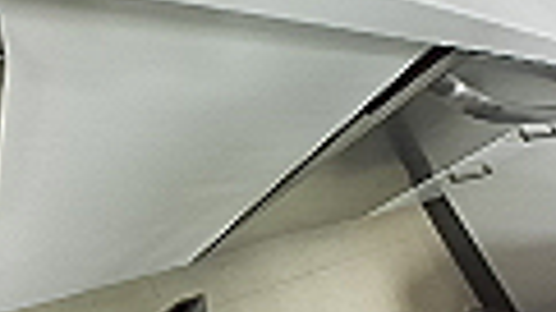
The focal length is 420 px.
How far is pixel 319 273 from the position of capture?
4.205ft

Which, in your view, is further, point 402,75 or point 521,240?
point 521,240

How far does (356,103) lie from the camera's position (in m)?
0.52

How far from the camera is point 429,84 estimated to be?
19.73 inches

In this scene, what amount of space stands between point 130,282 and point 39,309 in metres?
0.19

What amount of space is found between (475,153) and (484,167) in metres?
0.34

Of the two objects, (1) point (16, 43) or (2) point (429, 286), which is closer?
(1) point (16, 43)

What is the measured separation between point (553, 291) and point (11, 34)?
169.1cm

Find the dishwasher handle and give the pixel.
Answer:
(526, 107)

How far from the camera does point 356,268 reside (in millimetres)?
1372

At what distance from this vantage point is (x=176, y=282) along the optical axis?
102.6cm

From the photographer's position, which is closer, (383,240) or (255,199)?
(255,199)

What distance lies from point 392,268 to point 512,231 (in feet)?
1.48

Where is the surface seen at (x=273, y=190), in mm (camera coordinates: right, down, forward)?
(-8, 60, 736)

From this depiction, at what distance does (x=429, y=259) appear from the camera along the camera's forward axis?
159.5cm

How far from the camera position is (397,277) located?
1.45 m

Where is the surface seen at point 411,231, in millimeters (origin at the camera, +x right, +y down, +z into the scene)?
(509, 289, 1626)

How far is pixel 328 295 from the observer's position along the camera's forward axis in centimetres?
125.6
